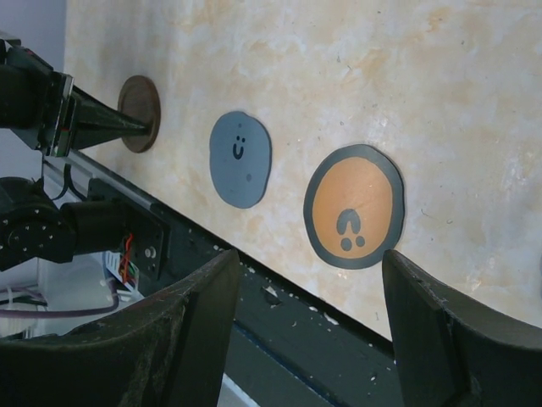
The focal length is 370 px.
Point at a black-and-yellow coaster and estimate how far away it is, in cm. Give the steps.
Pixel: (353, 208)
Edges: (354, 145), (354, 269)
Size in the image = 269 − 145 = 124 px
Physical size ≈ 8.9 cm
Distance from the camera = focal length × physical size / size in the image = 370 × 8.9 / 124 = 26.6 cm
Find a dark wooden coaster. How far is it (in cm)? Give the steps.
Pixel: (139, 101)
Edges: (139, 75), (139, 153)
Size in the image = 153 − 75 = 78 px
Physical size ≈ 9.0 cm
Distance from the camera = focal length × physical size / size in the image = 370 × 9.0 / 78 = 42.7 cm
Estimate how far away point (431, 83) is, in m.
0.225
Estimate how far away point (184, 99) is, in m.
0.380
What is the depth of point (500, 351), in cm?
5.6
